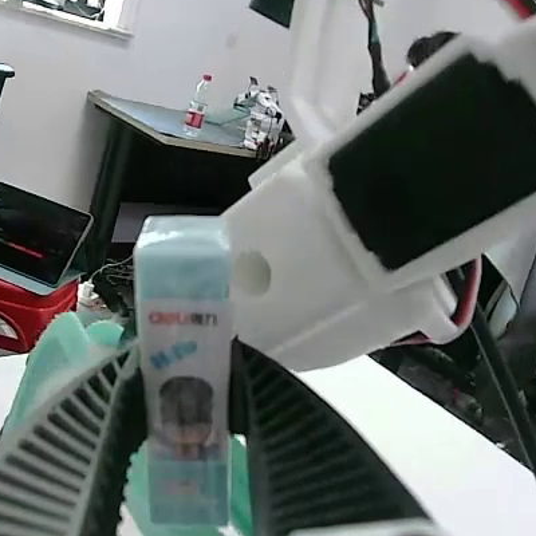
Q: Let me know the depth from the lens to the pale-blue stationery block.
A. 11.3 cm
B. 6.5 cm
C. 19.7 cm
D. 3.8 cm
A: A
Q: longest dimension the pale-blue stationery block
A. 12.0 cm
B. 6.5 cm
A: B
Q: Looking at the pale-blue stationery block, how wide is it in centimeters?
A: 1.7 cm
